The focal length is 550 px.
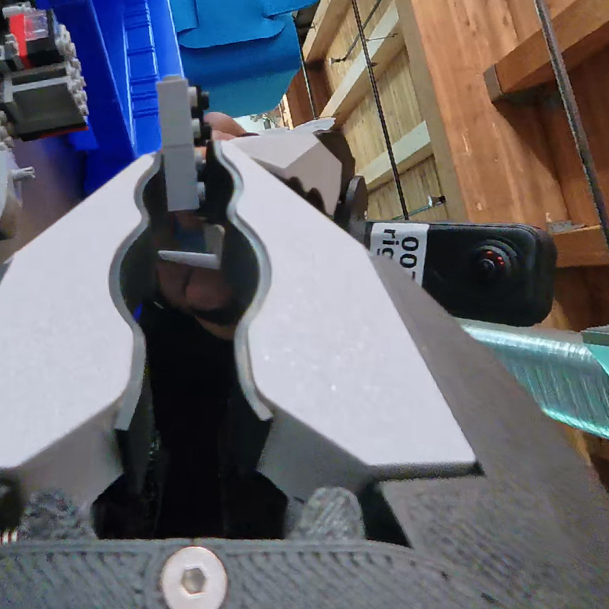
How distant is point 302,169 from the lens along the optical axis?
185mm

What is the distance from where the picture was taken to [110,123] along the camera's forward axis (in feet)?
1.175

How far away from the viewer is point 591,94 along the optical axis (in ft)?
11.967

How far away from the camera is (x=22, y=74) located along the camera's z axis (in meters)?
0.202

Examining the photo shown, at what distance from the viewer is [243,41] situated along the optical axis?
64.0 cm
